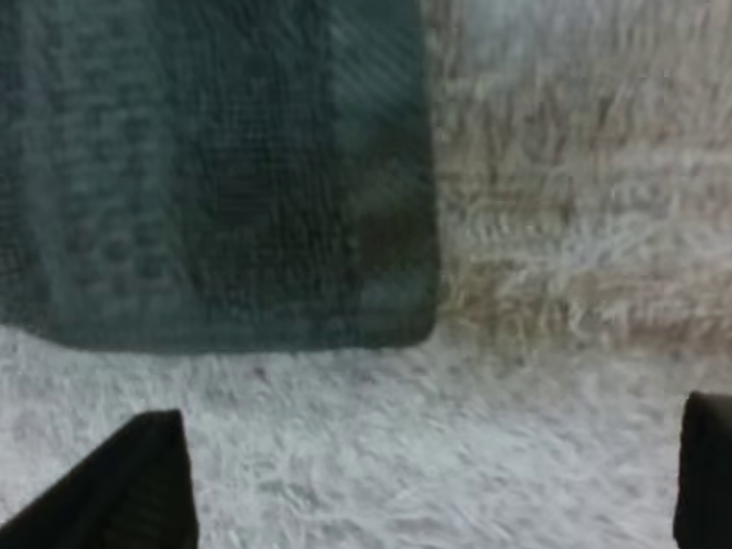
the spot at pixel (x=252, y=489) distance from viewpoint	8 in
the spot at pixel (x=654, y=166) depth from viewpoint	6 in
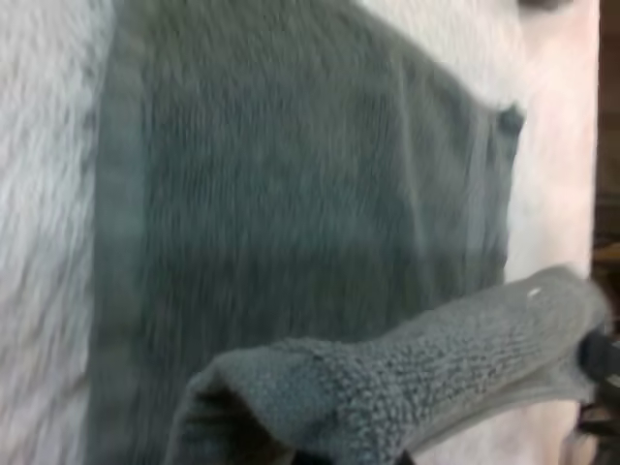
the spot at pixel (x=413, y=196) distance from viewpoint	7 in
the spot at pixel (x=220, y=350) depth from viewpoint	5 in
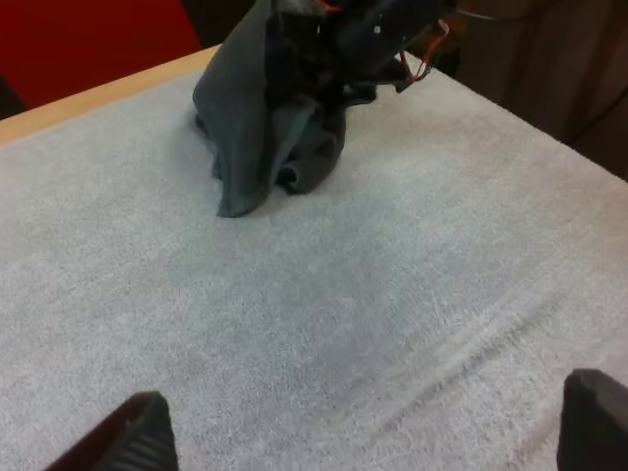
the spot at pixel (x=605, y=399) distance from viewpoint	3 in
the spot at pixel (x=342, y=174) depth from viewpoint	26 in
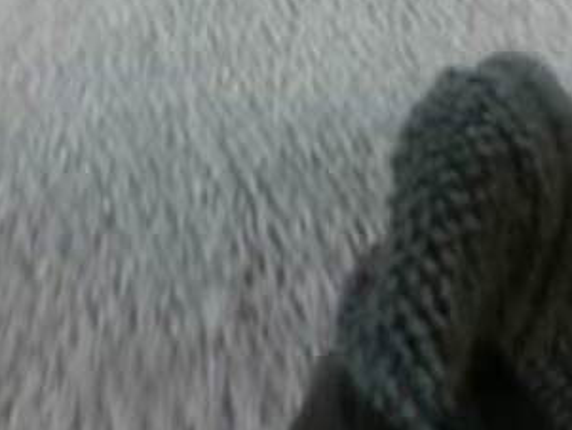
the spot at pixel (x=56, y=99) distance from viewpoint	8 in
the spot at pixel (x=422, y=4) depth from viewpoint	8 in
